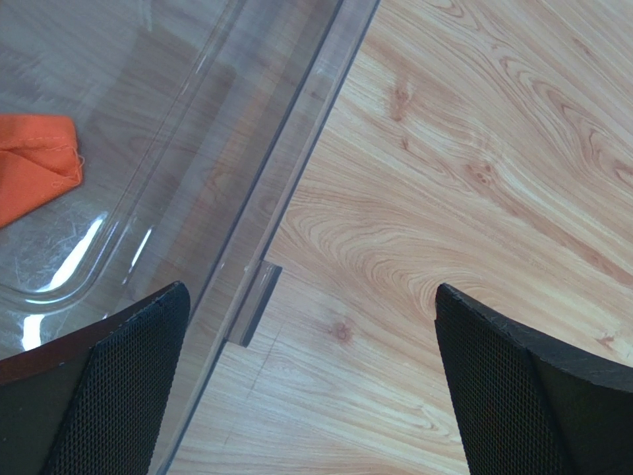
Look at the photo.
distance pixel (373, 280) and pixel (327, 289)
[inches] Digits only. 1.4
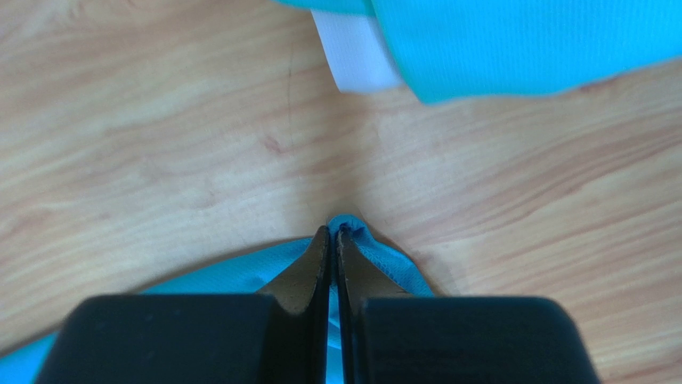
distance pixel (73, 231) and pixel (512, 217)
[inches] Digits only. 7.7
